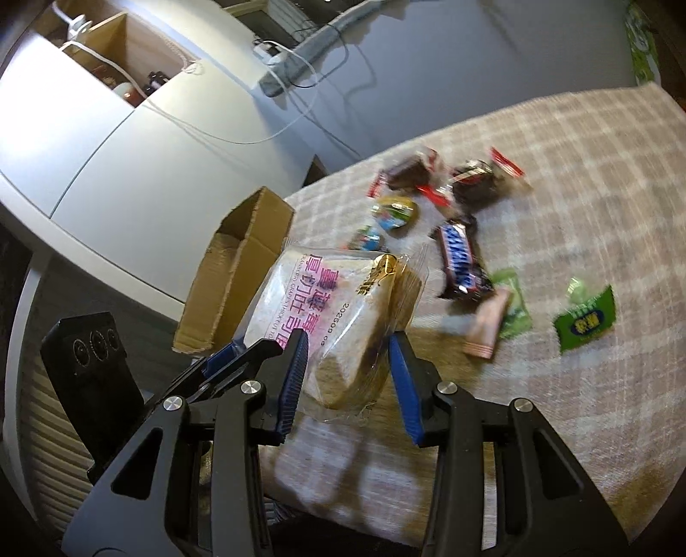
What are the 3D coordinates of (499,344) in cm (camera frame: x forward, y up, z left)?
(14.3, -4.7, -9.8)

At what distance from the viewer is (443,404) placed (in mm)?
70

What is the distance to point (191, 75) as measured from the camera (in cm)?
47.7

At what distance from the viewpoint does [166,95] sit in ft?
1.406

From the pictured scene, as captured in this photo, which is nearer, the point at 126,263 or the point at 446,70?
the point at 126,263

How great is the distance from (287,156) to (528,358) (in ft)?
2.587

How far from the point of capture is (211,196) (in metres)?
0.532

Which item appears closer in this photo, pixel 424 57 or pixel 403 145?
pixel 403 145

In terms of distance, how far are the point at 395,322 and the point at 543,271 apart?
0.381 feet

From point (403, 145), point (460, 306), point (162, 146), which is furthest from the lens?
point (162, 146)

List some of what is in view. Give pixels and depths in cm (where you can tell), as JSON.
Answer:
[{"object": "pink wafer pack", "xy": [489, 321], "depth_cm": 14.7}, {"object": "pale green packet", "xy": [514, 309], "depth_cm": 14.5}, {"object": "white cabinet", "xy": [107, 128]}]

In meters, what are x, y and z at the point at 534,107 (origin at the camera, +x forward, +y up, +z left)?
(0.197, 0.185, -0.215)

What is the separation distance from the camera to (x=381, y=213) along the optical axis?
25.1 centimetres

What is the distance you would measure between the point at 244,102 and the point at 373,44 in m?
0.402

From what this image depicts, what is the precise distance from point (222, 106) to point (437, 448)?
812 millimetres

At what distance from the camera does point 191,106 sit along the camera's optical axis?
48.7 cm

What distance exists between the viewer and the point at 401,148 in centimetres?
31.7

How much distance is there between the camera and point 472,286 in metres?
0.164
